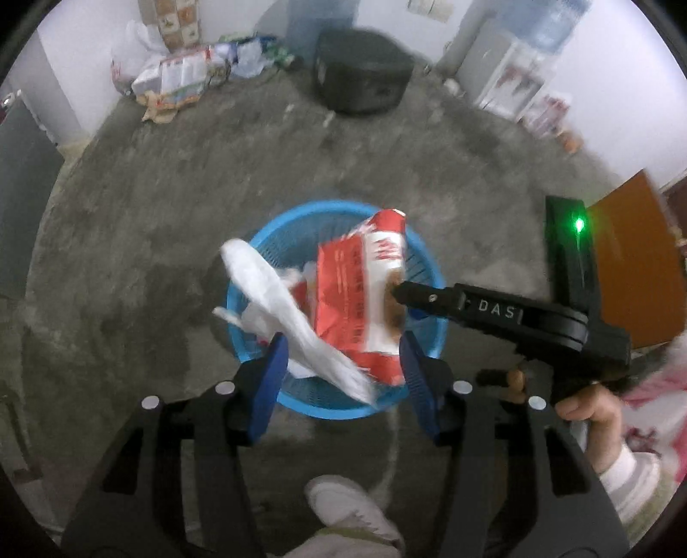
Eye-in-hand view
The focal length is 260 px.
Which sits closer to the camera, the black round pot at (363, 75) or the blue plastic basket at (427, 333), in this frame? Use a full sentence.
The nearer to the camera, of the black round pot at (363, 75) and the blue plastic basket at (427, 333), is the blue plastic basket.

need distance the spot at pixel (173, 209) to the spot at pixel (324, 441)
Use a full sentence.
The actual distance between the spot at pixel (173, 209) and the spot at pixel (324, 441) is close to 0.596m.

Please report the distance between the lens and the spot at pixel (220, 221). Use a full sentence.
The spot at pixel (220, 221) lies at roughly 0.512m from the camera.

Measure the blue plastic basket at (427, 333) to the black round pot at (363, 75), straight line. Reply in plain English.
Straight-line distance, the blue plastic basket at (427, 333) to the black round pot at (363, 75): 0.596m.

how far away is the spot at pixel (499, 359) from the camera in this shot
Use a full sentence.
Seen from the camera, the spot at pixel (499, 359) lies at a depth of 0.521m.

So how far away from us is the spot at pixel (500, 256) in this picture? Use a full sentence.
The distance from the camera to the spot at pixel (500, 256) is 0.597m.

